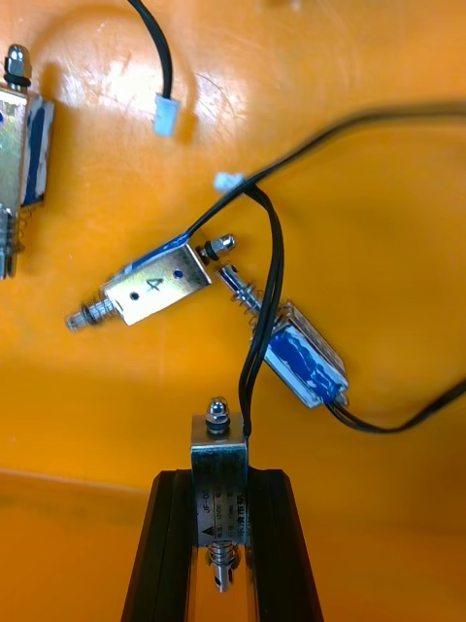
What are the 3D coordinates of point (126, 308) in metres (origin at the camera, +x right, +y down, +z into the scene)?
(-0.028, 0.002, 0.108)

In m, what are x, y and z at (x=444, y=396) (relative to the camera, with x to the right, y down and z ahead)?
(0.074, 0.032, 0.127)

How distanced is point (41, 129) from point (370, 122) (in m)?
0.087

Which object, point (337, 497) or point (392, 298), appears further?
point (337, 497)

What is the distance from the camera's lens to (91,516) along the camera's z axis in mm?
143

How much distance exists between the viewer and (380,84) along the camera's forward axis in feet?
0.316

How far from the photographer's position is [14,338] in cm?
13.2

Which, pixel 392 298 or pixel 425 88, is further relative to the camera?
pixel 392 298

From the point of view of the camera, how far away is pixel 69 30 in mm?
97

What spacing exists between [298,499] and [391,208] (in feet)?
0.371

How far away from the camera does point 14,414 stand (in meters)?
0.144

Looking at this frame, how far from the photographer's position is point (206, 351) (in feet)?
0.421

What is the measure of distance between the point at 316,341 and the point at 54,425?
4.06 inches

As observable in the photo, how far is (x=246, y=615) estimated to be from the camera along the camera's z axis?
4.64 inches

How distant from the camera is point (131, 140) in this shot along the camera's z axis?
0.106 metres

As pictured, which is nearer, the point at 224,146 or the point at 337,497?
the point at 224,146

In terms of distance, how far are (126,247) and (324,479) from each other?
0.112 meters

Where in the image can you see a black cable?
(260, 330)
